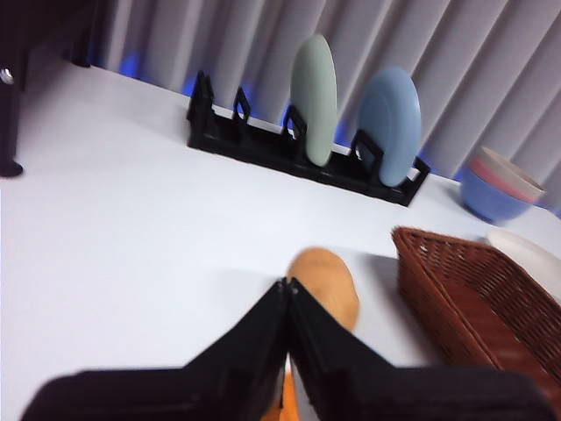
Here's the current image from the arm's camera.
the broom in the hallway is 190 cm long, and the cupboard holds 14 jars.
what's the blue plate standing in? the blue plate is standing in a black rack.
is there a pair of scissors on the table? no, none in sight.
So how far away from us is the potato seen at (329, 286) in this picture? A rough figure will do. roughly 0.31 m
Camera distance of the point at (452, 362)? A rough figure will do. roughly 0.37 m
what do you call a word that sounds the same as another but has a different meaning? it's called a homophone.
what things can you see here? there's a black rack with a pale green plate and a blue plate, some stacked bowls, a white plate, a brown basket, a rounded tan object, something orange and a black gripper on a white table.
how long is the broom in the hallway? the broom in the hallway is 190 cm long.
